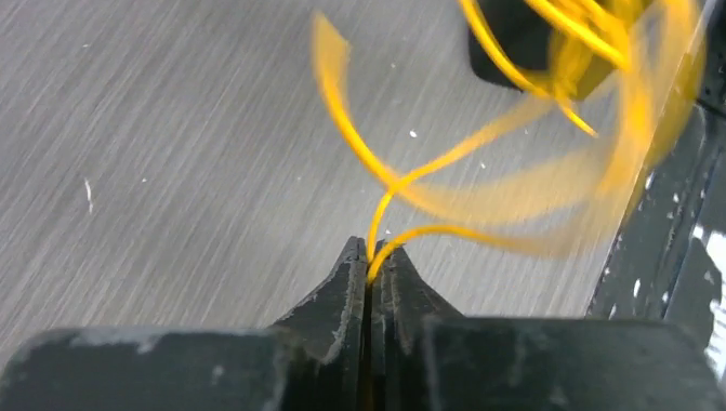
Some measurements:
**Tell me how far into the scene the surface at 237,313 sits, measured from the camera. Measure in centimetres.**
About 33.9 centimetres.

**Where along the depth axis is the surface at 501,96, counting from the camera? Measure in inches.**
About 15.2 inches.

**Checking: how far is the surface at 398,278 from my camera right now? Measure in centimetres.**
About 10.7 centimetres.

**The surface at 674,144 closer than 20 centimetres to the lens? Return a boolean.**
False

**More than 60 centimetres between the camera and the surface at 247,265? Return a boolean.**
False

